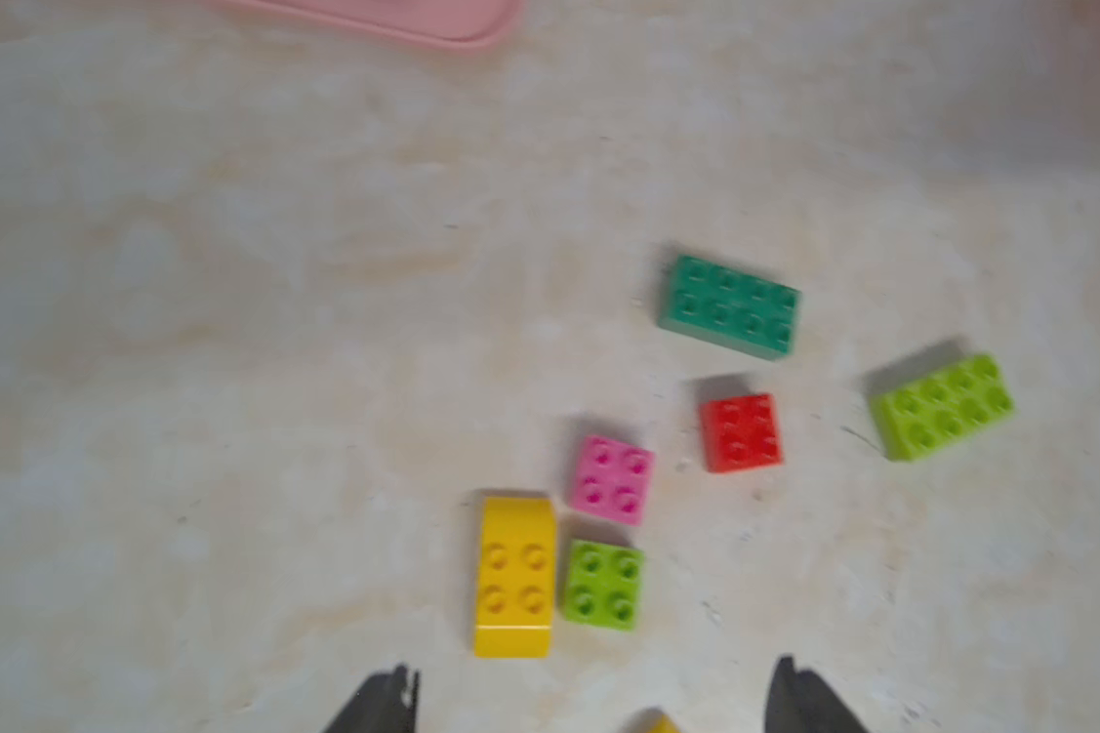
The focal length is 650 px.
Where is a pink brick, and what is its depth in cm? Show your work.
Pixel: (614, 466)
Endpoints: (575, 470), (647, 489)
Span in pixels = √((647 - 575)² + (489 - 470)²) = 74 px
Physical span ≈ 3.2 cm
Distance = focal length · physical span / span in pixels = 650 · 3.2 / 74 = 28.1 cm
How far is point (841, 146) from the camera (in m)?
0.349
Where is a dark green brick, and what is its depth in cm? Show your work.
Pixel: (724, 306)
Endpoints: (667, 289), (794, 326)
Span in pixels = √((794 - 667)² + (326 - 289)²) = 132 px
Physical span ≈ 6.1 cm
Distance = focal length · physical span / span in pixels = 650 · 6.1 / 132 = 30.0 cm
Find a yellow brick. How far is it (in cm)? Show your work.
Pixel: (516, 518)
Endpoints: (478, 575), (553, 580)
Span in pixels = √((553 - 478)² + (580 - 575)²) = 75 px
Physical span ≈ 3.1 cm
Distance = focal length · physical span / span in pixels = 650 · 3.1 / 75 = 26.9 cm
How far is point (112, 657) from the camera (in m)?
0.259
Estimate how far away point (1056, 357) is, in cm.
34.9
